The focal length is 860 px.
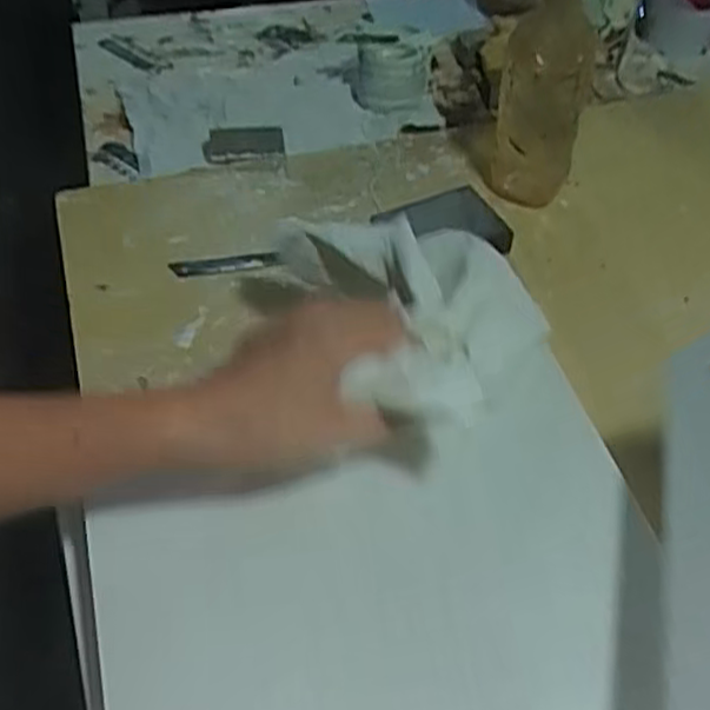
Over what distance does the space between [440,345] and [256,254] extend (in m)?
0.27

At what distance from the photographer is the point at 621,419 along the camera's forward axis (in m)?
0.69

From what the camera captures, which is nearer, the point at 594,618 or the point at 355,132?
the point at 594,618

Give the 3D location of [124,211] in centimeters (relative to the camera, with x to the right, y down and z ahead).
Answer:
(-20.2, -12.6, 75.6)

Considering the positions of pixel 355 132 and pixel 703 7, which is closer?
pixel 355 132

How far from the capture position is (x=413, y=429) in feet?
1.50

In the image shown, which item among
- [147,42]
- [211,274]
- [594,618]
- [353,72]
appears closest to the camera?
[594,618]

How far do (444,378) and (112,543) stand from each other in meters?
0.20

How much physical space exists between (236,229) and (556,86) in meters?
0.28

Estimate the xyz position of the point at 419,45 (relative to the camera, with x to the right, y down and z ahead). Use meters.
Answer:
(0.058, -0.276, 0.764)

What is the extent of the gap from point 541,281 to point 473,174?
131 mm

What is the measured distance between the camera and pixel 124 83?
0.88m

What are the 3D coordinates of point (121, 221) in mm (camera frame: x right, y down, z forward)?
(-202, -115, 748)

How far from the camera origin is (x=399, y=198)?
0.75 m

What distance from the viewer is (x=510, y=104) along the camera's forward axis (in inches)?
26.29

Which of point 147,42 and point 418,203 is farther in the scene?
point 147,42

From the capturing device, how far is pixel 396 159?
75.1 cm

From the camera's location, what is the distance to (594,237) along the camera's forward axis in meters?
0.71

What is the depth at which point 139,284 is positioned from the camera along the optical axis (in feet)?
2.29

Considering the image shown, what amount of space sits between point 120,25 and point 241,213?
289mm

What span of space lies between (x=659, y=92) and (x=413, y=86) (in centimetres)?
26.9

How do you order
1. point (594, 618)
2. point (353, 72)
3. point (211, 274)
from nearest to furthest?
point (594, 618) < point (211, 274) < point (353, 72)

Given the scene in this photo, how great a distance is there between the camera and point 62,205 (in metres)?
0.76
